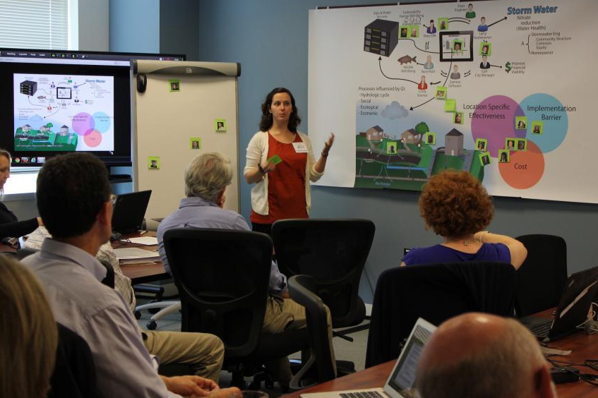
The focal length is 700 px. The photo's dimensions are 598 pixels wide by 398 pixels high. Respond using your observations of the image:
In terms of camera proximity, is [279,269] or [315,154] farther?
[315,154]

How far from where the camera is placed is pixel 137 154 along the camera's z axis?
533 centimetres

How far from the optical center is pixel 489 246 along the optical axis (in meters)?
2.60

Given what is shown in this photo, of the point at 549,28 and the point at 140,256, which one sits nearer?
the point at 140,256

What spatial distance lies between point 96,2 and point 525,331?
6064mm

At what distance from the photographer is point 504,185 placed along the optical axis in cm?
489

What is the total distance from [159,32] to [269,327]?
3.57 metres

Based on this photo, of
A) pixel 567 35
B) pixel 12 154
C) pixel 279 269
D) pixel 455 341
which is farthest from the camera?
pixel 12 154

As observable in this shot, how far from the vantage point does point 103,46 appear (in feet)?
20.8

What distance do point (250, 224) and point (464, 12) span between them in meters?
2.55

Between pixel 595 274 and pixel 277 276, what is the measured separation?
1.38 meters

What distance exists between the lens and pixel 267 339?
3206 mm

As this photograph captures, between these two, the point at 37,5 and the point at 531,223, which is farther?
the point at 37,5

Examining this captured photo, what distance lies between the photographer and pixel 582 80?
454 centimetres

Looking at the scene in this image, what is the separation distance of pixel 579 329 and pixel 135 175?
3689mm

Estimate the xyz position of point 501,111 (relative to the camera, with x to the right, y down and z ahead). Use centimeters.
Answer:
(142, -61, 486)

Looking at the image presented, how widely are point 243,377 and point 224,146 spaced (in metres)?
2.36

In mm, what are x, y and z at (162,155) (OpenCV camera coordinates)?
(-1054, -336, 5399)

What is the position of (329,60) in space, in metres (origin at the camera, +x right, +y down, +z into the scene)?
(0.24, -1.11, 5.57)

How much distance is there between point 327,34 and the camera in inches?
219

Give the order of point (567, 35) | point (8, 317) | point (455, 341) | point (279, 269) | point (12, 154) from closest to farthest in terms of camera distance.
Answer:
point (455, 341)
point (8, 317)
point (279, 269)
point (567, 35)
point (12, 154)

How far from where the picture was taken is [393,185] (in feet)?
17.5

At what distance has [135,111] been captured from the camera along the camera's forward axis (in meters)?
5.32
